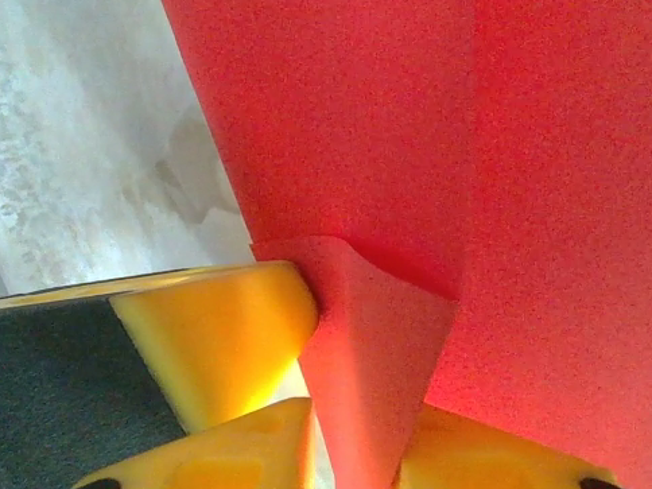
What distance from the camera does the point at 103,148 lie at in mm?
187

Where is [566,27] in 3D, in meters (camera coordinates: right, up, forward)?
(0.027, 0.024, 0.057)

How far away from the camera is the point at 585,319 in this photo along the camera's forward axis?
70 mm

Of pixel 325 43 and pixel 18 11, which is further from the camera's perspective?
pixel 18 11

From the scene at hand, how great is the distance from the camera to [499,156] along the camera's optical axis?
6.9cm

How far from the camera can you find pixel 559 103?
6.1 cm

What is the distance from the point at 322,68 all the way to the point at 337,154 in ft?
0.049

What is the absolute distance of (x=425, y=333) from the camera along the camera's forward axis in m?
0.090

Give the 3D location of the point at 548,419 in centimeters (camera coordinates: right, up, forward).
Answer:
(3.5, -2.7, 8.1)

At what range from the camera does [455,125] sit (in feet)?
0.238

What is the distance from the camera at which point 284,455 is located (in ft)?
0.233

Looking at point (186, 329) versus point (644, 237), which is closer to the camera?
point (644, 237)

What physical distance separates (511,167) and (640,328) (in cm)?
2.6

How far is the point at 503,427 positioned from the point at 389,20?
0.222 ft

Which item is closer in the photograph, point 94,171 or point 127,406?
point 127,406

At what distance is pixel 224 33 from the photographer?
104 millimetres

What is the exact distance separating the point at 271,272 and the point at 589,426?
0.062 metres

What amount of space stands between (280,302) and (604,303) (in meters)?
0.061

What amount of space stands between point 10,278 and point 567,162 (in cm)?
56.3

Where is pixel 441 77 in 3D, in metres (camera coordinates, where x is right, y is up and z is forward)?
(0.016, 0.023, 0.071)

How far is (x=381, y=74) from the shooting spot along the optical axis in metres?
0.078

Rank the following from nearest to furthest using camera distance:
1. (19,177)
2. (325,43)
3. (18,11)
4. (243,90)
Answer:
(325,43) → (243,90) → (18,11) → (19,177)

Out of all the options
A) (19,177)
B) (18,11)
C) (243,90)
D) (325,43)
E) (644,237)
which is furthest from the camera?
(19,177)
